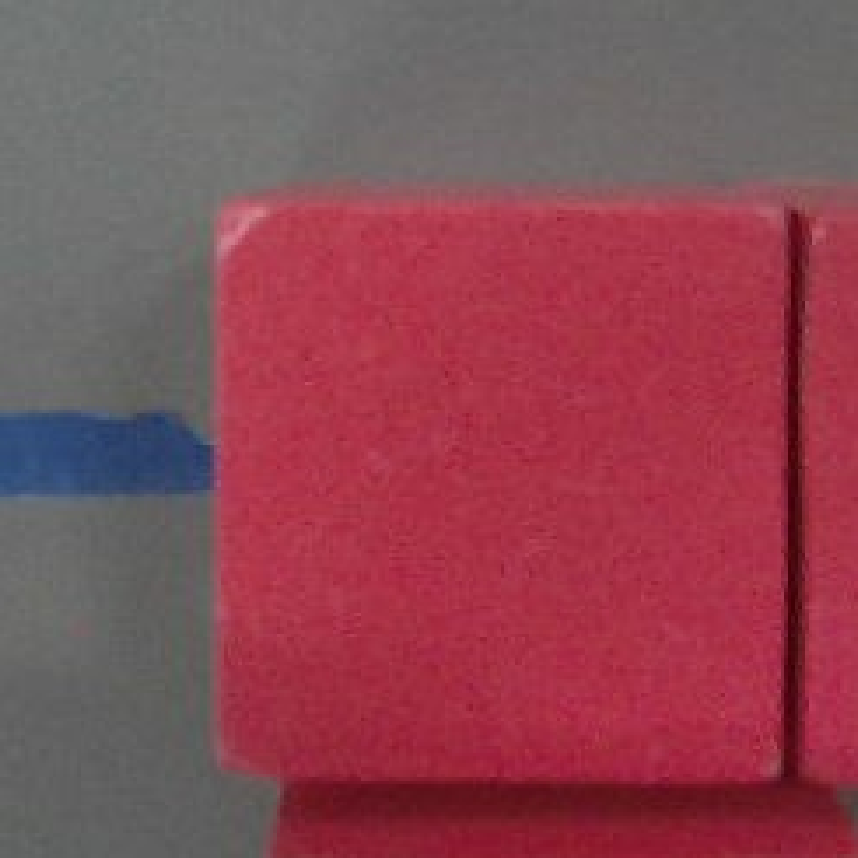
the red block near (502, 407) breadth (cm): 4.9
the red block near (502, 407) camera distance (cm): 14.1
